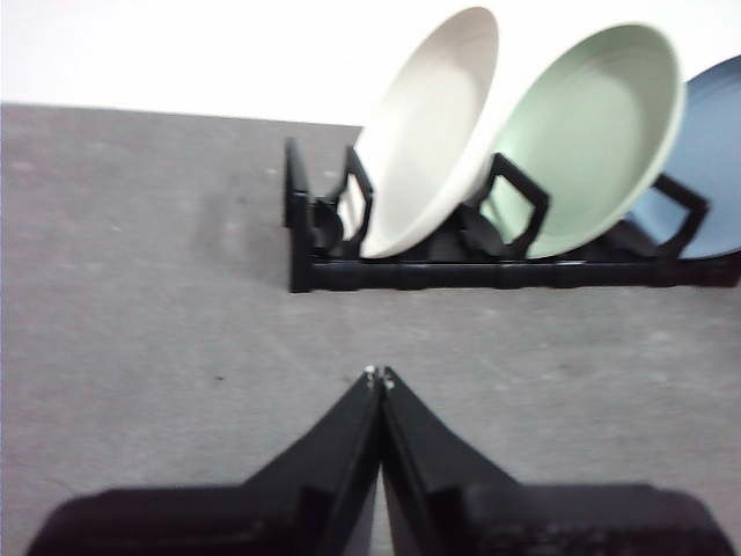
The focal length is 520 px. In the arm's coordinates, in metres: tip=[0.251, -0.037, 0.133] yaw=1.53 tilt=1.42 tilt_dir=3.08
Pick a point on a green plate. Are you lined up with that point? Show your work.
Green plate: at (591, 129)
Where the gripper would land if it went straight down: below the picture
Gap right in the picture ≈ 0.177 m
Gap up in the picture ≈ 0.342 m
Picture right, in the arm's axes = (cos(yaw), sin(yaw)) = (cos(1.53), sin(1.53)) = (0.041, 0.999)
Picture up, in the arm's axes = (-sin(yaw), cos(yaw)) = (-0.999, 0.041)
Move = gap right · picture right + gap up · picture up = 0.177 · (0.041, 0.999) + 0.342 · (-0.999, 0.041) = (-0.334, 0.191) m
Target = tip + move = (0.251, -0.037) + (-0.334, 0.191) = (-0.083, 0.154) m
Length of the move = √((-0.334)² + 0.191²) = 0.385 m
Lined up (within 0.02 m)? 0.385 ≥ 0.02, so no
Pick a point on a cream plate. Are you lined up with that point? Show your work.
Cream plate: at (431, 129)
Where the gripper would land if it went straight down: below the picture
Gap right in the picture ≈ 0.043 m
Gap up in the picture ≈ 0.322 m
Picture right, in the arm's axes = (cos(yaw), sin(yaw)) = (cos(1.53), sin(1.53)) = (0.041, 0.999)
Picture up, in the arm's axes = (-sin(yaw), cos(yaw)) = (-0.999, 0.041)
Move = gap right · picture right + gap up · picture up = 0.043 · (0.041, 0.999) + 0.322 · (-0.999, 0.041) = (-0.320, 0.056) m
Target = tip + move = (0.251, -0.037) + (-0.320, 0.056) = (-0.069, 0.019) m
Length of the move = √((-0.320)² + 0.056²) = 0.325 m
Lined up (within 0.02 m)? 0.325 ≥ 0.02, so no
